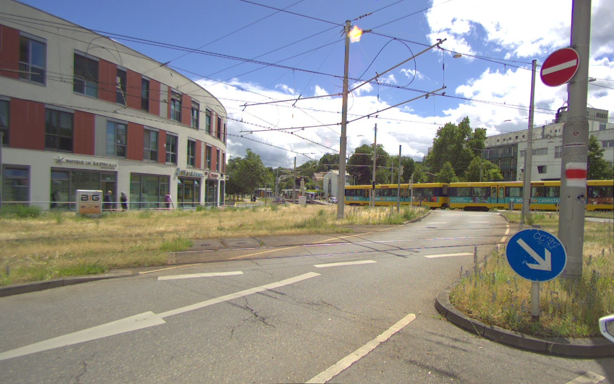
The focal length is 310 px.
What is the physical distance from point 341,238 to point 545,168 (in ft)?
239

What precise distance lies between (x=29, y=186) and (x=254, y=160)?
89.0ft

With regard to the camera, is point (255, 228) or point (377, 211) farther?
point (377, 211)

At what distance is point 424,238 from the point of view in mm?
10622

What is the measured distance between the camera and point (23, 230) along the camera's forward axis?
10.6m

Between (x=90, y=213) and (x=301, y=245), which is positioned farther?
(x=90, y=213)

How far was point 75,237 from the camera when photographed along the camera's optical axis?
9425 mm

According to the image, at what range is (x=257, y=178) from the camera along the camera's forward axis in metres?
46.1

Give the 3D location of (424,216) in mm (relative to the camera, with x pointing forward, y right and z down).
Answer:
(19744, 7231, 1352)

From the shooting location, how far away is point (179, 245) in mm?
8371

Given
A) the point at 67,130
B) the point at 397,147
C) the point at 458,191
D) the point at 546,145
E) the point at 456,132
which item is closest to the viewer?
the point at 397,147

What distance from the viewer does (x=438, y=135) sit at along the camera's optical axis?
78.1 meters

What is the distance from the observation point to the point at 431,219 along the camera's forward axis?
18.1 m

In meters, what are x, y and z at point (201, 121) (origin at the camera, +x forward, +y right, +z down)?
(34.83, -11.89, -7.72)

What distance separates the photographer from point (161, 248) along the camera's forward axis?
8.08 meters

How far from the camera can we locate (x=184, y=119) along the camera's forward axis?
104 ft

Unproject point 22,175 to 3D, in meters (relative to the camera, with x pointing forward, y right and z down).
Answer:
(19.70, -17.94, -1.15)

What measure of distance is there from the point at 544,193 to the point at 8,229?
142 ft

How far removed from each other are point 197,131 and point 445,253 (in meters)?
31.4

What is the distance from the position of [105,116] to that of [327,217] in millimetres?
19259

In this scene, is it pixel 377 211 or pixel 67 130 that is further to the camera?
pixel 67 130

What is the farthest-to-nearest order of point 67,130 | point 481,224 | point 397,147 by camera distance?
point 67,130 → point 397,147 → point 481,224

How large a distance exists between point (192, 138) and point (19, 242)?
86.4ft
